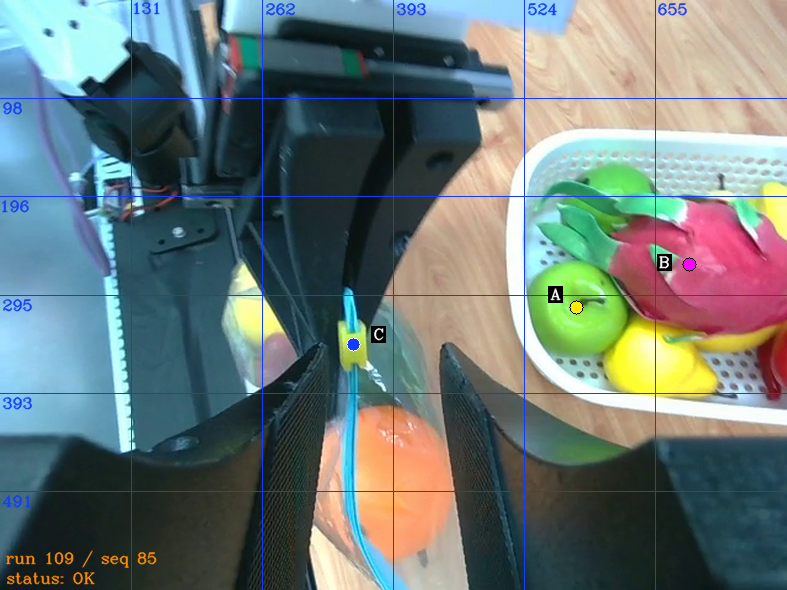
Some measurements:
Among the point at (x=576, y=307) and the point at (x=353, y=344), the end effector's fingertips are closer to the point at (x=353, y=344).
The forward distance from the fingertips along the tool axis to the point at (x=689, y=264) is 13.2 cm.
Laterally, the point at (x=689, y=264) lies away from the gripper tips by 19.7 cm right.
